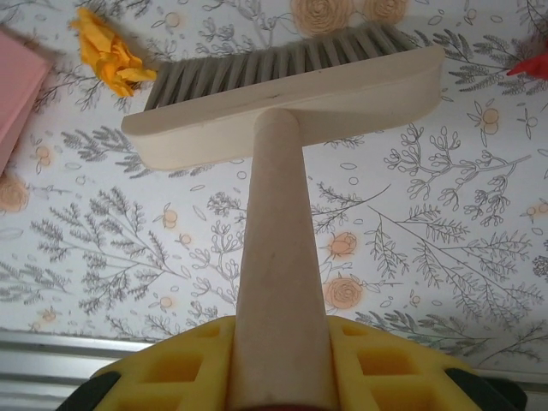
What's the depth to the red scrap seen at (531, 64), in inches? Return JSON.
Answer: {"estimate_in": 8.3}
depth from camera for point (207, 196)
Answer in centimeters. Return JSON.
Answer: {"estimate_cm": 24.1}
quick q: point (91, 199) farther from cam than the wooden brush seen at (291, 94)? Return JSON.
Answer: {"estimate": true}
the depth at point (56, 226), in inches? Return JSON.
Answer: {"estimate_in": 9.7}
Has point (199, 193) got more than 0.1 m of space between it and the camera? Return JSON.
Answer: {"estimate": true}
